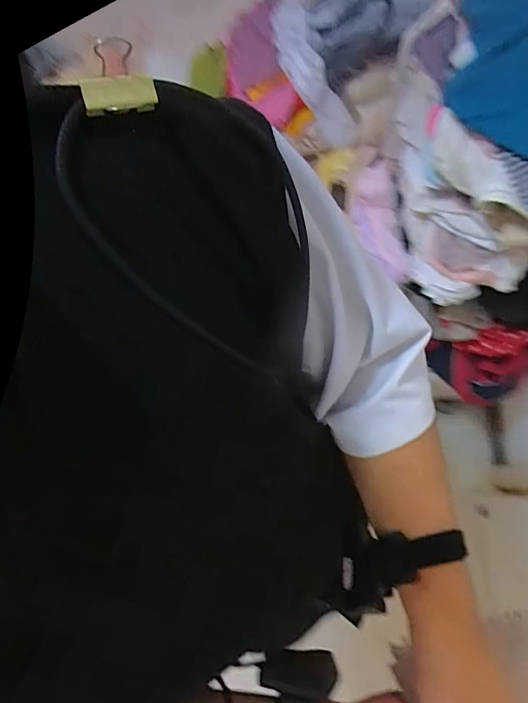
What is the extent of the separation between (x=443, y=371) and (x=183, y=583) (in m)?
0.727

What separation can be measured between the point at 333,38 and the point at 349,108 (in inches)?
6.33

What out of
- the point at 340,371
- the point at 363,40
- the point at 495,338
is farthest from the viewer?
the point at 363,40

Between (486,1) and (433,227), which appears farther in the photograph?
(433,227)

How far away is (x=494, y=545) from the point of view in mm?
1185

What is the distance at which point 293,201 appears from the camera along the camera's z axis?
24.8 centimetres

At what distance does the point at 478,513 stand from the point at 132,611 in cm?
106.1

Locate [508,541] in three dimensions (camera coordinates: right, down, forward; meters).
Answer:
(0.641, 0.498, 1.153)

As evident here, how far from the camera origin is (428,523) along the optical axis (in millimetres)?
343

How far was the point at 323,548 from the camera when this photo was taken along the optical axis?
484 millimetres

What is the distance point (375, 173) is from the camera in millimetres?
864

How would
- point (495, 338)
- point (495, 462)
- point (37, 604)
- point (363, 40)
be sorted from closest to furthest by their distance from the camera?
point (37, 604) < point (495, 338) < point (363, 40) < point (495, 462)

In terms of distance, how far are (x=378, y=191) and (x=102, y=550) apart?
0.778m

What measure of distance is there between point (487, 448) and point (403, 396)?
1.144 m

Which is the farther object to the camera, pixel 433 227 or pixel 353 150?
pixel 353 150

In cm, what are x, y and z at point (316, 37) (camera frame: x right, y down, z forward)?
(13.4, -80.2, 112.1)

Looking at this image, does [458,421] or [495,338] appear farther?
[458,421]

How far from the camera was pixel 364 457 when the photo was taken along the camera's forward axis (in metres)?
0.364

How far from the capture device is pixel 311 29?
1.137 m

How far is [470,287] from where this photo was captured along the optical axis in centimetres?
70.7

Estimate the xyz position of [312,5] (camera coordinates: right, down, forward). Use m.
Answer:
(0.127, -0.906, 1.148)

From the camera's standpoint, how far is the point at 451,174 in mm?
619

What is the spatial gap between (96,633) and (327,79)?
1265 millimetres
